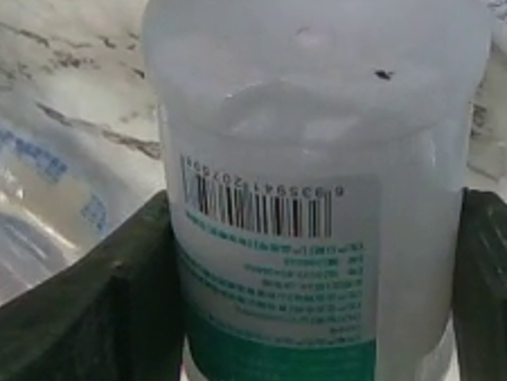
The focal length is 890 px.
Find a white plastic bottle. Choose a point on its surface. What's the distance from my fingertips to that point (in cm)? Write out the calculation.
Where the fingertips would meet: at (324, 208), depth ≈ 14.9 cm
White plastic bottle: at (318, 82), depth ≈ 10.2 cm
Forward = object depth − fingertip depth = 10.2 − 14.9 = -4.7 cm
Right of the fingertips ≈ 0.2 cm
Down from the fingertips ≈ -2.0 cm
Straight-line distance = √(forward² + right² + down²) = √((-4.7)² + 0.2² + (-2.0)²) = 5.1 cm
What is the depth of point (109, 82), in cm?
16.8
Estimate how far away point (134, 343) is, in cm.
10.0
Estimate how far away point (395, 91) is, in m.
0.103
